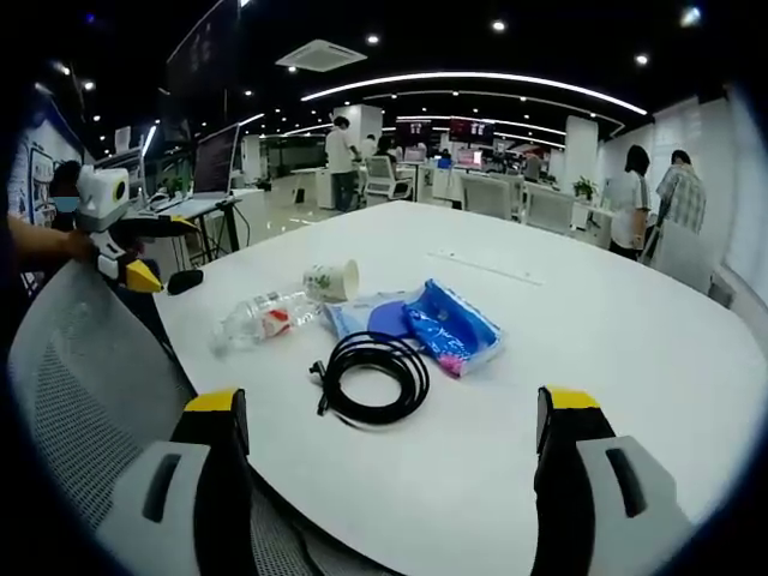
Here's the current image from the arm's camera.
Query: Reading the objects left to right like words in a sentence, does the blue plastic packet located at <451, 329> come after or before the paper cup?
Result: After.
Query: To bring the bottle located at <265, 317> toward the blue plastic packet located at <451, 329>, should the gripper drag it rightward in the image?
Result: Yes.
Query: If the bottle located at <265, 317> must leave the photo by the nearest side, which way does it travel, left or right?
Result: Left.
